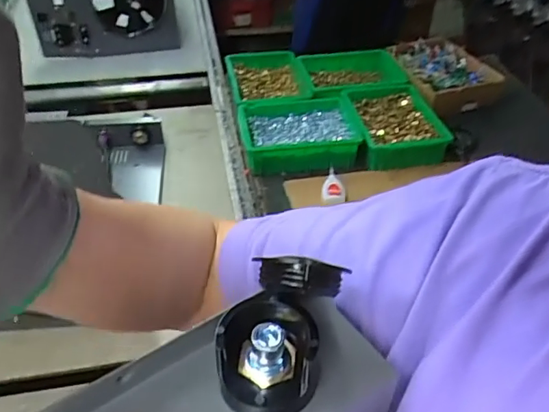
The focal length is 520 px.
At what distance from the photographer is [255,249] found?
1.043 ft

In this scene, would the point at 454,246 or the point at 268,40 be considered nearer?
the point at 454,246

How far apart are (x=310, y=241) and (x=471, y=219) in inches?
3.53

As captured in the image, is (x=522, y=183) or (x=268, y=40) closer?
(x=522, y=183)

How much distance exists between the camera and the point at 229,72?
1.29 metres

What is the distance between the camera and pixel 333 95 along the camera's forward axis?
1.14 m

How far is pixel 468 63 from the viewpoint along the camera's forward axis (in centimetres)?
124.1

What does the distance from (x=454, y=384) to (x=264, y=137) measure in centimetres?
90.8

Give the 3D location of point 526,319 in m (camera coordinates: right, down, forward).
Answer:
(0.109, 0.049, 0.224)

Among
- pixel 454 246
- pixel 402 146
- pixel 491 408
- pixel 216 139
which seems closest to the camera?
pixel 491 408

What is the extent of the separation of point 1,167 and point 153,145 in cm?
98.1

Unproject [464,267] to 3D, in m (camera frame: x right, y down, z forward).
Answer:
(0.090, 0.029, 0.246)

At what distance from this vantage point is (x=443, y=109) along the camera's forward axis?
3.819 feet

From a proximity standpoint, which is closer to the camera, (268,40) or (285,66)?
(285,66)

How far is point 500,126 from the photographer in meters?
1.13

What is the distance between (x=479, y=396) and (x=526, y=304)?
0.05 m

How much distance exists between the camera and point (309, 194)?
103.6 cm

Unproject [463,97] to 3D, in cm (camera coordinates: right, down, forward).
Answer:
(42.7, -24.6, 117.6)

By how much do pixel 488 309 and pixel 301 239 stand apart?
0.362 feet

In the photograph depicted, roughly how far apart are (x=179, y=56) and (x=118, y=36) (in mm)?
173

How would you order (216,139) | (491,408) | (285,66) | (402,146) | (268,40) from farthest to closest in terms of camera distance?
1. (268,40)
2. (285,66)
3. (216,139)
4. (402,146)
5. (491,408)

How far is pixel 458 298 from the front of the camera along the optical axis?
245 mm

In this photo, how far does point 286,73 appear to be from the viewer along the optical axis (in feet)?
4.15
